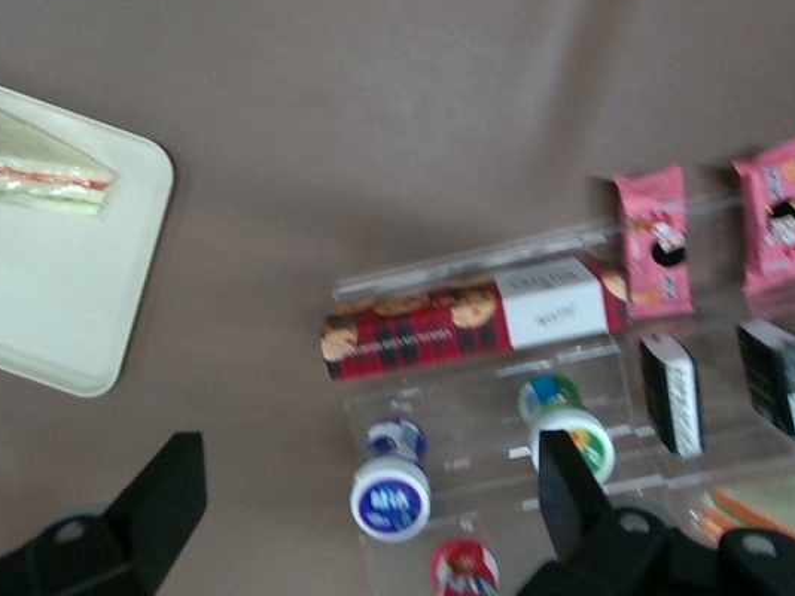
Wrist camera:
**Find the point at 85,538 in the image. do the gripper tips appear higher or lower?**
higher

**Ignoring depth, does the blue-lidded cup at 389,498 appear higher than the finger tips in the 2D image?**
no

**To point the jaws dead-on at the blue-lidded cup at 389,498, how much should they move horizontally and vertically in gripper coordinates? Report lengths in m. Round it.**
0.01 left, then 0.16 down

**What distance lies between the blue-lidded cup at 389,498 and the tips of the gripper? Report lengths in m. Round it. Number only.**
0.27

